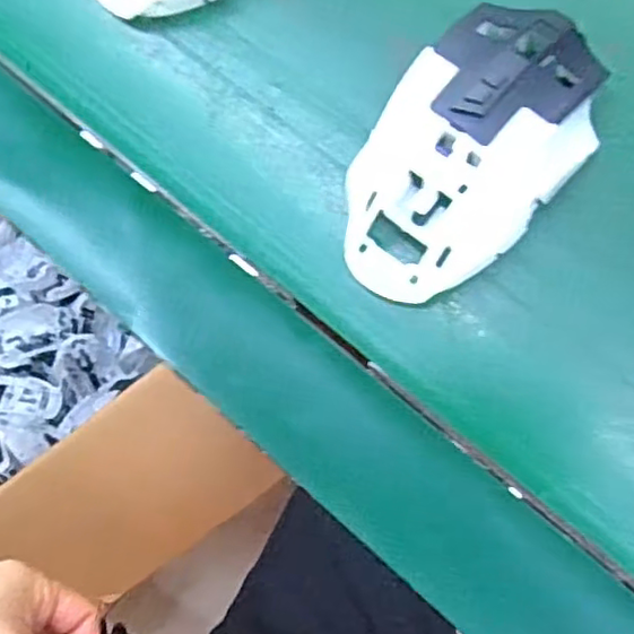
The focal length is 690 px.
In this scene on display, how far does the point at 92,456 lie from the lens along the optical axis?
0.638 meters

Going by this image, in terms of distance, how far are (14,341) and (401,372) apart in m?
0.720

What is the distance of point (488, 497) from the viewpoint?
251 mm

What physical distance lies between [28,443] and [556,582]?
685 mm

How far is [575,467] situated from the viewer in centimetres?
24.6

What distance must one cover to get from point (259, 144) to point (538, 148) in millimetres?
113

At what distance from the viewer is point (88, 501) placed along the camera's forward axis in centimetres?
64.4

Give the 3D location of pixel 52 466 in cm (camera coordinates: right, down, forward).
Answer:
(-24.2, 13.7, 64.0)

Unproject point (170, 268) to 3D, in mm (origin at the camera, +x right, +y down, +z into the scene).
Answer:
(-60, -20, 288)

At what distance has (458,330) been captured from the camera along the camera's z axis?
10.26 inches

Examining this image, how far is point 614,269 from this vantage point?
259mm

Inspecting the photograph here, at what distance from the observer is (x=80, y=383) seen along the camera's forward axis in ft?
2.807

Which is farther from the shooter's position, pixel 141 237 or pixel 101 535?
pixel 101 535

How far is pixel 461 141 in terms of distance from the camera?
23.5 cm

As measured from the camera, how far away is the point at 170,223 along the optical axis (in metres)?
0.295

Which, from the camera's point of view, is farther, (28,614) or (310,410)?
(28,614)

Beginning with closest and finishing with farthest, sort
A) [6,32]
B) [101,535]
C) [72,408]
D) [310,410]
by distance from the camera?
1. [310,410]
2. [6,32]
3. [101,535]
4. [72,408]

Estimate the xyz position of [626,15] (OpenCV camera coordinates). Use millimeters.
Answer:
(120, -116, 270)

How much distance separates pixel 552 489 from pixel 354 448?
0.074 metres

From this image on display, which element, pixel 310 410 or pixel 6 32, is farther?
pixel 6 32

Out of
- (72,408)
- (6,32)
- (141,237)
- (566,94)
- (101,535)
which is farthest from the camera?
(72,408)

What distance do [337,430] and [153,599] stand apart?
83.5 centimetres

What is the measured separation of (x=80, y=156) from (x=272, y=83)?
3.60 inches
